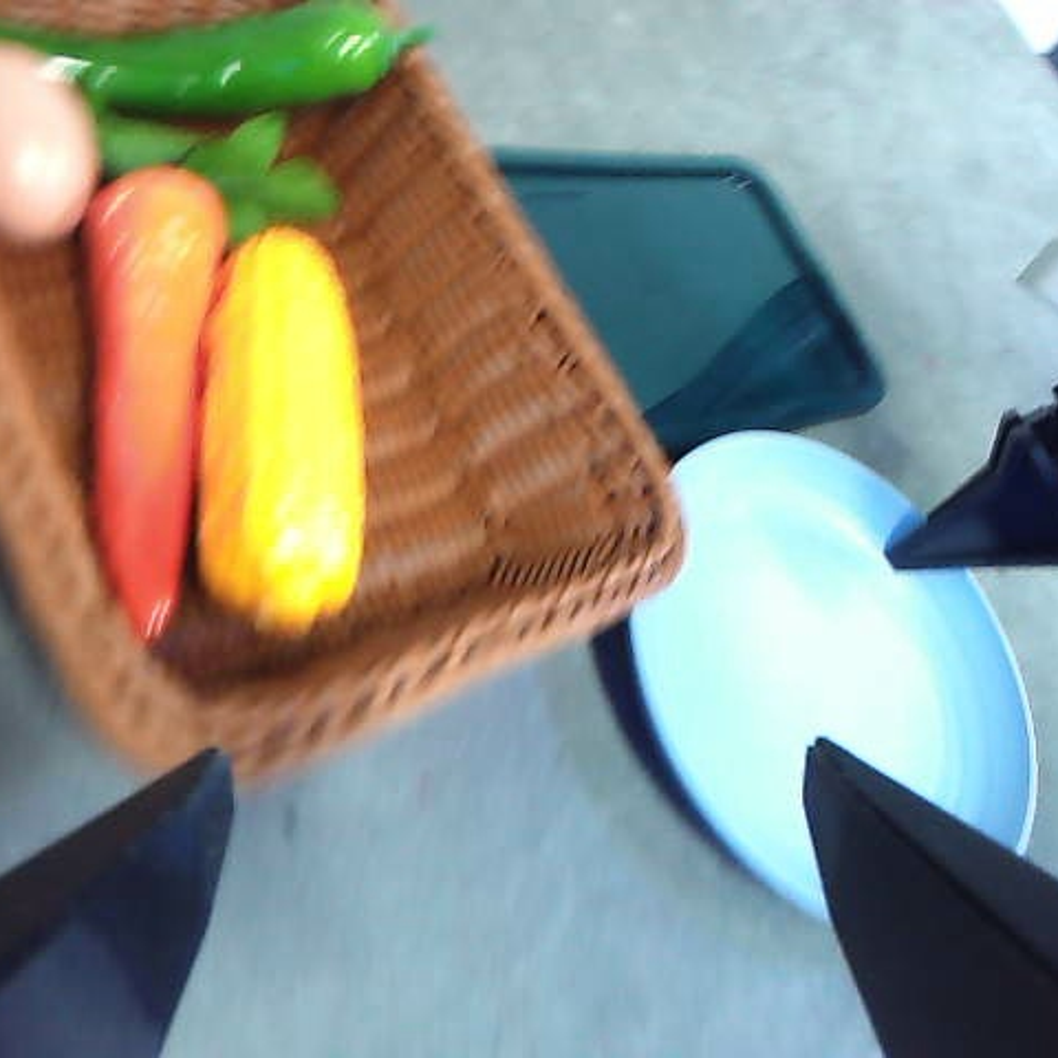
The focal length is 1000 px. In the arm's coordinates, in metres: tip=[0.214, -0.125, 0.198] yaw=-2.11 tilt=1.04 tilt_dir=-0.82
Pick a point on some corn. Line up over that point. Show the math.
Corn: pixel (281, 430)
Where the gripper would land: (216, 1022)
Error right in the image ≈ -0.022 m (measured parallel to the ground, though from here the point appears right of the landing spot)
Error up in the image ≈ 0.137 m
Image right, in the arm's axes = (cos(yaw), sin(yaw)) = (cos(-2.11), sin(-2.11)) = (-0.513, -0.858)
Image up, in the arm's axes = (-sin(yaw), cos(yaw)) = (0.858, -0.513)
Move = error right × image right + error up × image up = -0.022 × (-0.513, -0.858) + 0.137 × (0.858, -0.513) = (0.129, -0.051) m
Goal = tip + move = (0.214, -0.125) + (0.129, -0.051) = (0.343, -0.176) m
Distance to move = √(0.129² + (-0.051)²) = 0.139 m
Lined up to begin with (within 0.02 m)? 0.139 ≥ 0.02, so no
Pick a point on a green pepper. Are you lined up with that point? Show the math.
Green pepper: pixel (217, 56)
Where the gripper would land: (216, 1022)
Error right in the image ≈ -0.066 m
Error up in the image ≈ 0.291 m
Image right, in the arm's axes = (cos(yaw), sin(yaw)) = (cos(-2.11), sin(-2.11)) = (-0.513, -0.858)
Image up, in the arm's axes = (-sin(yaw), cos(yaw)) = (0.858, -0.513)
Move = error right × image right + error up × image up = -0.066 × (-0.513, -0.858) + 0.291 × (0.858, -0.513) = (0.284, -0.093) m
Goal = tip + move = (0.214, -0.125) + (0.284, -0.093) = (0.498, -0.218) m
Distance to move = √(0.284² + (-0.093)²) = 0.299 m
Lined up (within 0.02 m)? 0.299 ≥ 0.02, so no
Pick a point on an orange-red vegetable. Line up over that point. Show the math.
Orange-red vegetable: pixel (148, 362)
Where the gripper would land: (216, 1022)
Error right in the image ≈ -0.060 m
Error up in the image ≈ 0.160 m
Image right, in the arm's axes = (cos(yaw), sin(yaw)) = (cos(-2.11), sin(-2.11)) = (-0.513, -0.858)
Image up, in the arm's axes = (-sin(yaw), cos(yaw)) = (0.858, -0.513)
Move = error right × image right + error up × image up = -0.060 × (-0.513, -0.858) + 0.160 × (0.858, -0.513) = (0.168, -0.031) m
Goal = tip + move = (0.214, -0.125) + (0.168, -0.031) = (0.382, -0.156) m
Distance to move = √(0.168² + (-0.031)²) = 0.171 m
Lined up to begin with (within 0.02 m)? 0.171 ≥ 0.02, so no
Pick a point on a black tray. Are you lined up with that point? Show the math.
Black tray: pixel (682, 276)
Where the gripper would land: (216, 1022)
Error right in the image ≈ 0.166 m
Error up in the image ≈ 0.351 m
Image right, in the arm's axes = (cos(yaw), sin(yaw)) = (cos(-2.11), sin(-2.11)) = (-0.513, -0.858)
Image up, in the arm's axes = (-sin(yaw), cos(yaw)) = (0.858, -0.513)
Move = error right × image right + error up × image up = 0.166 × (-0.513, -0.858) + 0.351 × (0.858, -0.513) = (0.216, -0.322) m
Goal = tip + move = (0.214, -0.125) + (0.216, -0.322) = (0.430, -0.447) m
Distance to move = √(0.216² + (-0.322)²) = 0.388 m
Lined up (within 0.02 m)? 0.388 ≥ 0.02, so no
